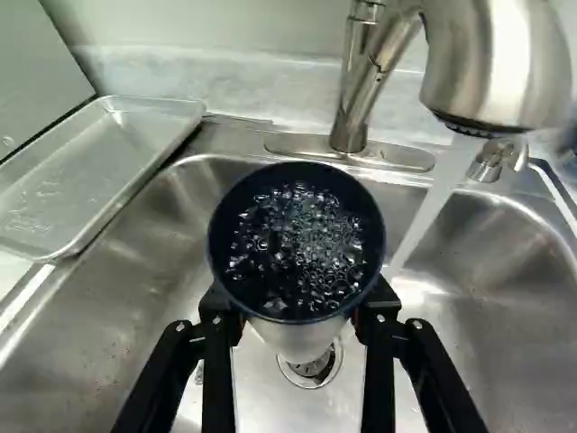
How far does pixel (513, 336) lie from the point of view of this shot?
~11.0 inches
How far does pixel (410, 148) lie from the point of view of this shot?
~13.4 inches
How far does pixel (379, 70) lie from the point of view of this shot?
~7.5 inches
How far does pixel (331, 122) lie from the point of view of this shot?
~15.1 inches
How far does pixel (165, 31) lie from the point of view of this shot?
~14.0 inches
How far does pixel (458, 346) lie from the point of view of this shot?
~13.9 inches
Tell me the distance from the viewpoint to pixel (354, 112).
~10.3 inches
